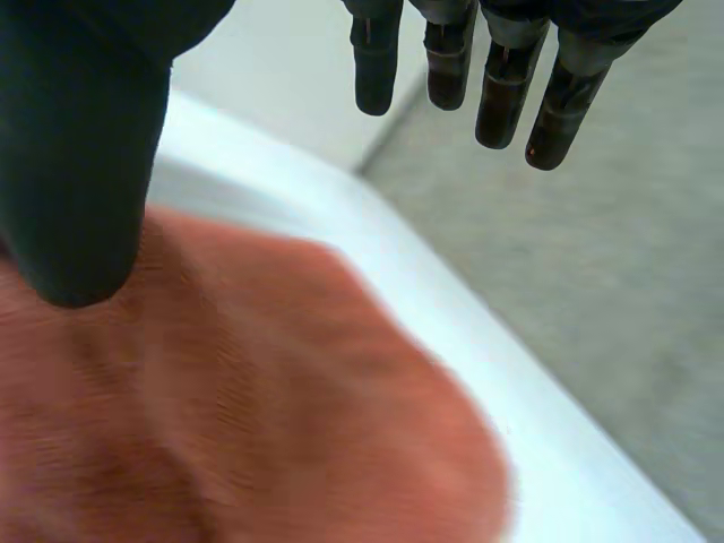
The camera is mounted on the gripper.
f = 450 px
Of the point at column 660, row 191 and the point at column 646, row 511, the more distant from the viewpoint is the point at column 660, row 191.
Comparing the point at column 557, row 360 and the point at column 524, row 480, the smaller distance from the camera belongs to the point at column 524, row 480.
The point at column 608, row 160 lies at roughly 23.4 inches from the camera.
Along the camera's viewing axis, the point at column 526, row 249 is 25.5 inches out.
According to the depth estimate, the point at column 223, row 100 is 25.6 inches from the camera.
